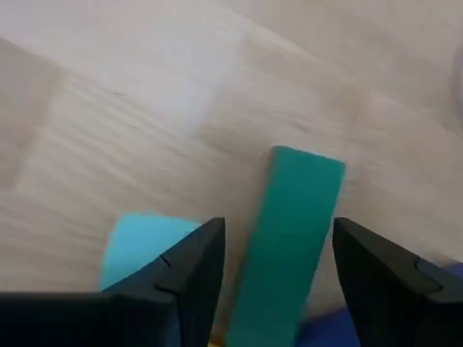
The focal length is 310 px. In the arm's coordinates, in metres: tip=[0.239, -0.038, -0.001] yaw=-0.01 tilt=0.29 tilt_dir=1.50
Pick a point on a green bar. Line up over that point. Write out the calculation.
Green bar: at (291, 231)
Spot straight below the gripper: (280, 225)
Offset right in the image ≈ 0.004 m
Offset up in the image ≈ -0.002 m
Image right, in the arm's axes = (cos(yaw), sin(yaw)) = (cos(-0.01), sin(-0.01)) = (1.000, -0.010)
Image up, in the arm's axes = (-sin(yaw), cos(yaw)) = (0.010, 1.000)
Move = offset right × image right + offset up × image up = 0.004 × (1.000, -0.010) + (-0.002) × (0.010, 1.000) = (0.004, -0.002) m
Goal = tip + move = (0.239, -0.038) + (0.004, -0.002) = (0.243, -0.040) m
Length of the move = √(0.004² + (-0.002)²) = 0.004 m
Lined up before the move (within 0.02 m)? 0.004 < 0.02, so yes
